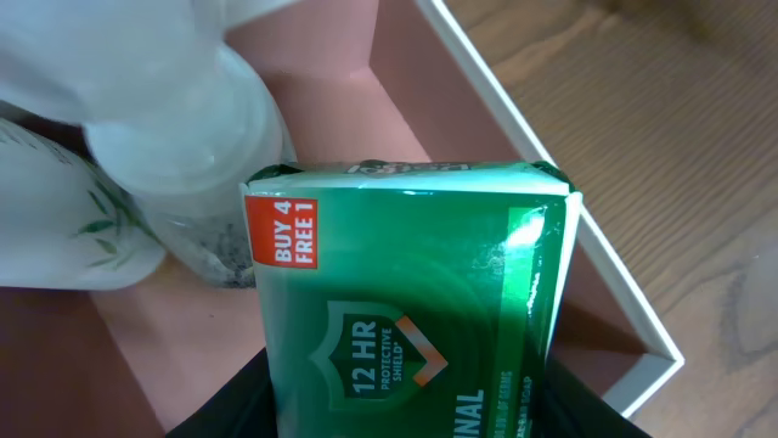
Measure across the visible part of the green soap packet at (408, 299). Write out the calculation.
Real size ≈ 4.9 cm
Opposite edges: (260, 299), (559, 299)
Apparent size = 559 - 260 = 299 px
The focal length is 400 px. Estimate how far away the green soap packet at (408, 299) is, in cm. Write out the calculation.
Depth = focal length * real size / apparent size = 400 * 4.9 / 299 = 6.6 cm
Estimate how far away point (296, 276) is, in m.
0.063
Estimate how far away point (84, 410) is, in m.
0.146
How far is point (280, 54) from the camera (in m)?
0.179
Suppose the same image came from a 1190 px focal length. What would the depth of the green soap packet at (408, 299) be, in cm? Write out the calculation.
Depth = focal length * real size / apparent size = 1190 * 4.9 / 299 = 19.5 cm
